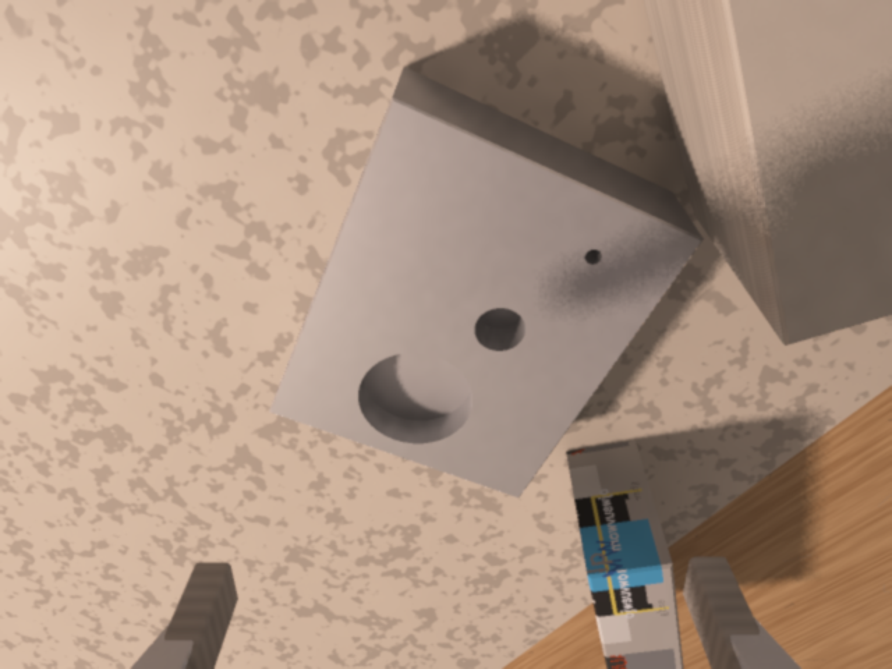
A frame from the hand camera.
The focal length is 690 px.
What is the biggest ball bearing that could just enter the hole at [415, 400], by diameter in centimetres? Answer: 3
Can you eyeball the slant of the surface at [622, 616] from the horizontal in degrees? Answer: 0
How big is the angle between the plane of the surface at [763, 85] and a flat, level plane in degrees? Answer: 0
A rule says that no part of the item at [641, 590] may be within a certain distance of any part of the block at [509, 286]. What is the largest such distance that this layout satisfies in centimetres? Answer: 2
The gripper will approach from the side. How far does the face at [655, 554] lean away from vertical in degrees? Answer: 0
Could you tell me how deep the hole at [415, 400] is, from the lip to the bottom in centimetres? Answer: 1
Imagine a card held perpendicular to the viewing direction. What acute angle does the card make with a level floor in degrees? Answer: 33
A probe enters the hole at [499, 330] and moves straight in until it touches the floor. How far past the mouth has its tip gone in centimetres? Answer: 1
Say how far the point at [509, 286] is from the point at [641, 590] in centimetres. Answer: 10
